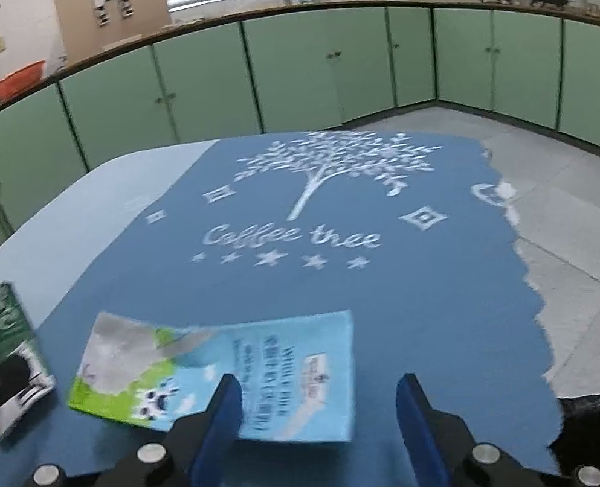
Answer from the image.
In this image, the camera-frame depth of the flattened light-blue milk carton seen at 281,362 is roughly 4.7 in.
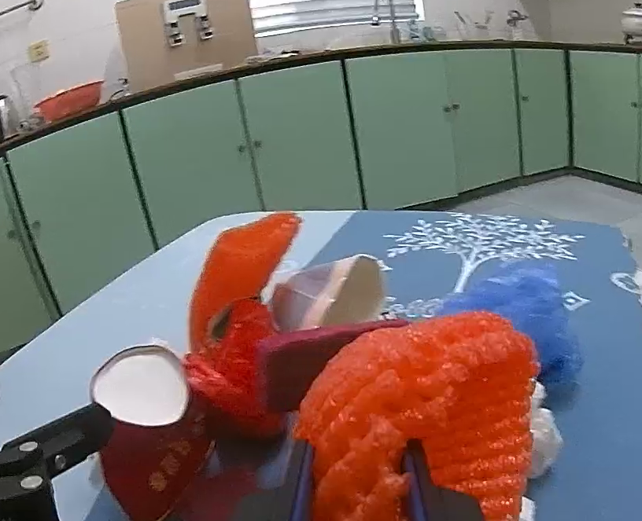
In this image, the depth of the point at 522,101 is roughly 85.9 in.
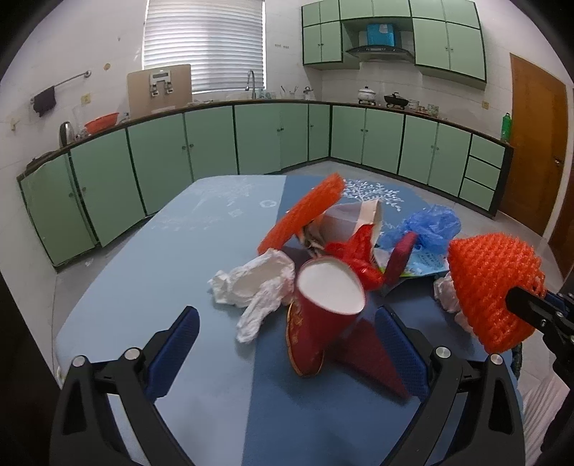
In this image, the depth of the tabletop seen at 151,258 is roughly 11.4 in.
